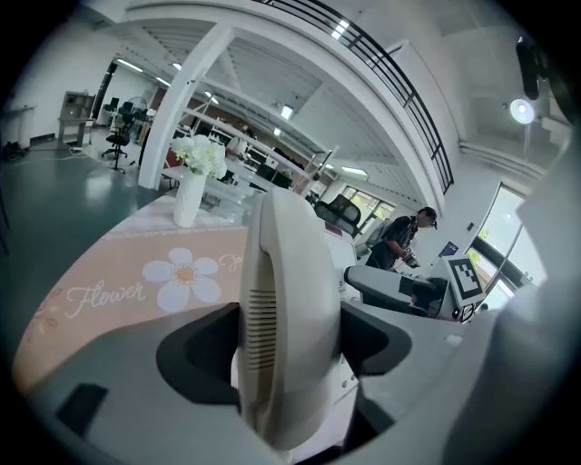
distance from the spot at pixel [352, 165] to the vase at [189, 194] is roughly 440cm
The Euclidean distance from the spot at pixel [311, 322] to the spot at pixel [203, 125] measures 686cm.
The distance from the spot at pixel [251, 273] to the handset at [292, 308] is 4cm.
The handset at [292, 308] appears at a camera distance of 7cm.
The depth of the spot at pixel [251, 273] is 10cm.
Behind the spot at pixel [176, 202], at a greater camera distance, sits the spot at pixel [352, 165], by 330cm.
